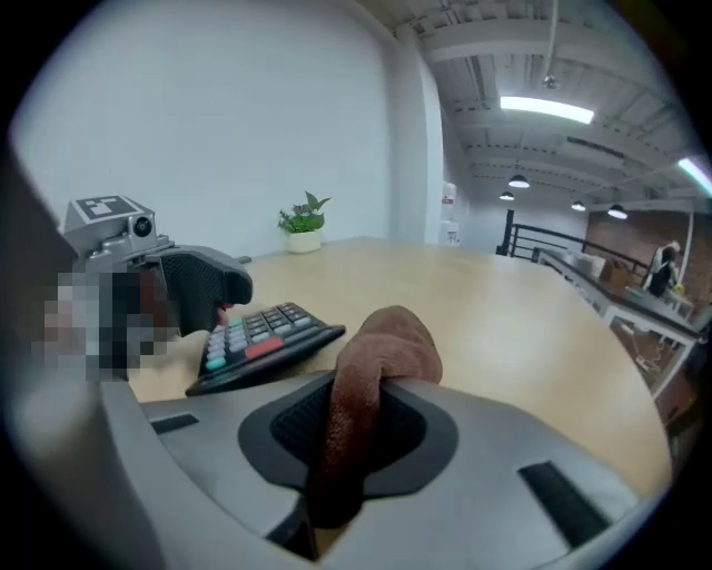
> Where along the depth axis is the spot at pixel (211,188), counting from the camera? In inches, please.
about 17 inches
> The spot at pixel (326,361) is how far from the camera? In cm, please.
about 15 centimeters
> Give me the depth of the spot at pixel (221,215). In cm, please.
about 48 centimeters
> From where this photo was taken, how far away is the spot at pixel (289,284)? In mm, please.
about 335 millimeters
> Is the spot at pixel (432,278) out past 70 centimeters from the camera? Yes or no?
no
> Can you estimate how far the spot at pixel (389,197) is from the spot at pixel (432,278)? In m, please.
about 1.12 meters
